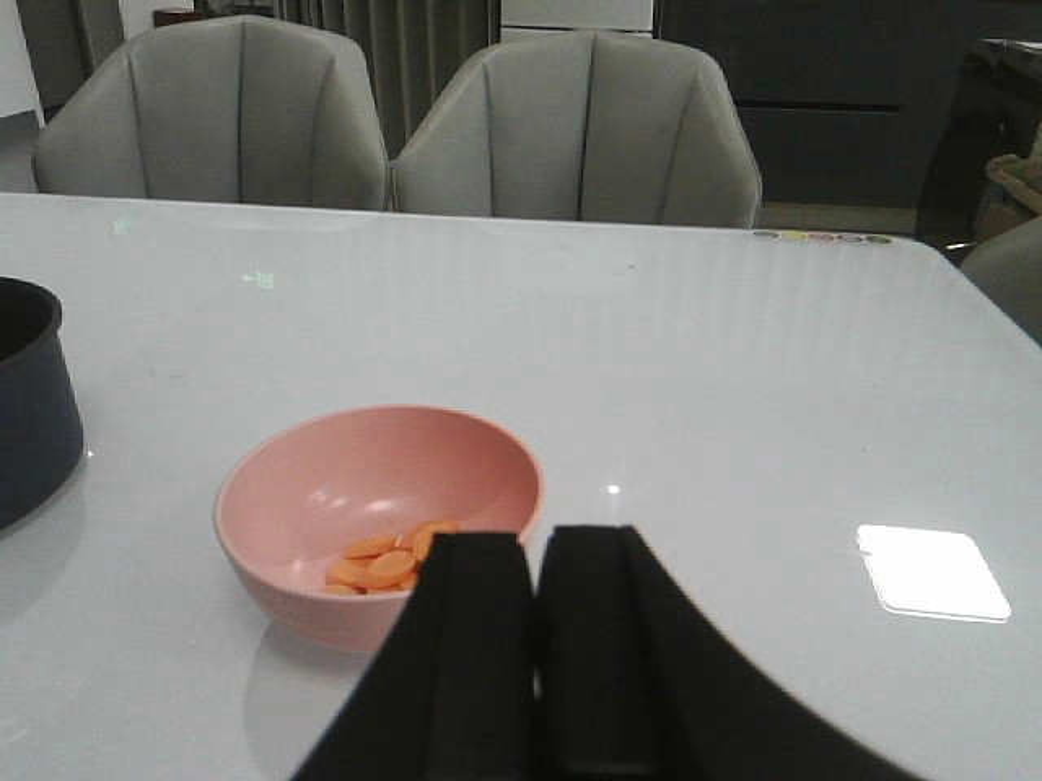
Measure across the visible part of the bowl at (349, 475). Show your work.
True size ≈ 13.3 cm
Opposite edges: (252, 594), (490, 422)
Apparent size = √((490 - 252)² + (594 - 422)²) = 294 px
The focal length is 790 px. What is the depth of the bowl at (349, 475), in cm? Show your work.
Distance from the camera = focal length · true size / apparent size = 790 · 13.3 / 294 = 35.7 cm
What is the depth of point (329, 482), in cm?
38.3
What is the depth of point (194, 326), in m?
0.601
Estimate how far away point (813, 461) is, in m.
0.448
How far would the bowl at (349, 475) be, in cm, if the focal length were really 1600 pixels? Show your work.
Distance from the camera = focal length · true size / apparent size = 1600 · 13.3 / 294 = 72.4 cm
